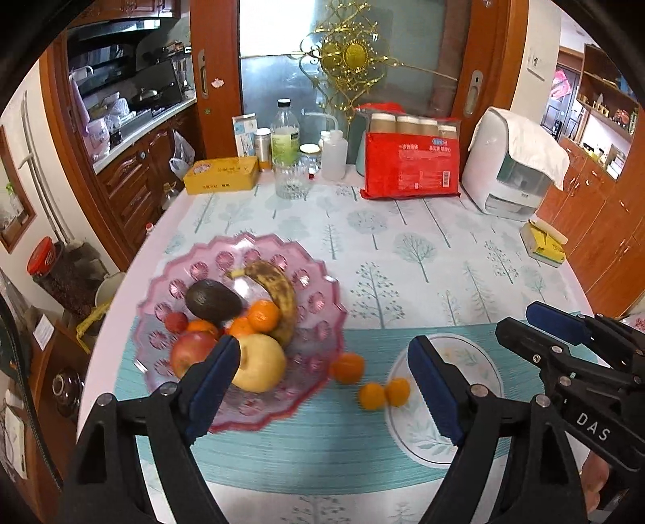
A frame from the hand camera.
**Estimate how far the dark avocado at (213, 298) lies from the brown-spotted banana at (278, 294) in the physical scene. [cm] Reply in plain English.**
About 8.9 cm.

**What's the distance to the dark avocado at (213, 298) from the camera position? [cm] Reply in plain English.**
About 30.4 cm from the camera.

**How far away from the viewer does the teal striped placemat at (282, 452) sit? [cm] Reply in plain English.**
It's roughly 23.6 cm from the lens.

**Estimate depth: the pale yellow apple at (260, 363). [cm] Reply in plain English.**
Close to 24.0 cm.

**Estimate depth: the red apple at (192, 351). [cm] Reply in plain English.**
About 23.4 cm.

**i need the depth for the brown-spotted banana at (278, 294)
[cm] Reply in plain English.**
Around 31.9 cm.

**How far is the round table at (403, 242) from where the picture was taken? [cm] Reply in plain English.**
I'd say 47.0 cm.

